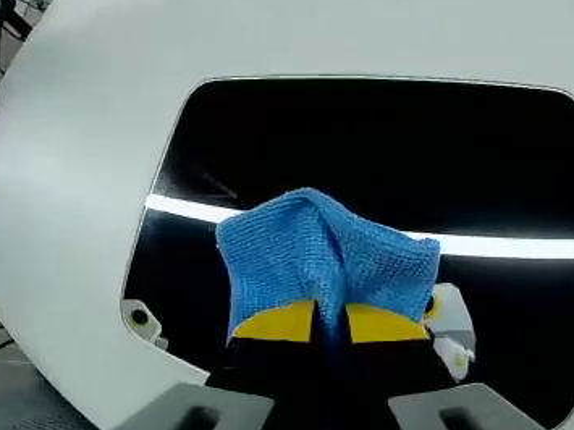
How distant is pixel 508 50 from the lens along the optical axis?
0.140 m

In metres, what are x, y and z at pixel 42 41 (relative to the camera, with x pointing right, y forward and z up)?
(-0.433, 0.419, 0.271)

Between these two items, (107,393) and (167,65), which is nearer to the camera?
(107,393)

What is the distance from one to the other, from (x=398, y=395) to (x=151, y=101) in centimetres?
23.8

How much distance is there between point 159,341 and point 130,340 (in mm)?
27

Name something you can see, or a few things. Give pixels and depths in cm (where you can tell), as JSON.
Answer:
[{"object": "blue cleaning cloth", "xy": [322, 252], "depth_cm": 11.1}, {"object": "rectangular mirror", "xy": [390, 155]}]

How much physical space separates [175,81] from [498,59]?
0.700 ft

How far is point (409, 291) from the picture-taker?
10.9 cm

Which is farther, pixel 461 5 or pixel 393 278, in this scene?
pixel 461 5

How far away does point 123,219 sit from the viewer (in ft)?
0.666

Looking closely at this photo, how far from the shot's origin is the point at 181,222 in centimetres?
17.9

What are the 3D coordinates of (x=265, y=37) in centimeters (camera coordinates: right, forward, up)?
(-1.5, 20.5, 11.7)

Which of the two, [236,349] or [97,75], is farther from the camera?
[97,75]

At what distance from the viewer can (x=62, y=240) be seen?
225 mm

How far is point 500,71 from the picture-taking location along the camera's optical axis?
0.139 meters

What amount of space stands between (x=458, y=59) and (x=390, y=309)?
0.133m

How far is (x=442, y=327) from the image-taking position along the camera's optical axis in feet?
0.378

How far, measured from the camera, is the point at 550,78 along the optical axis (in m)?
0.127
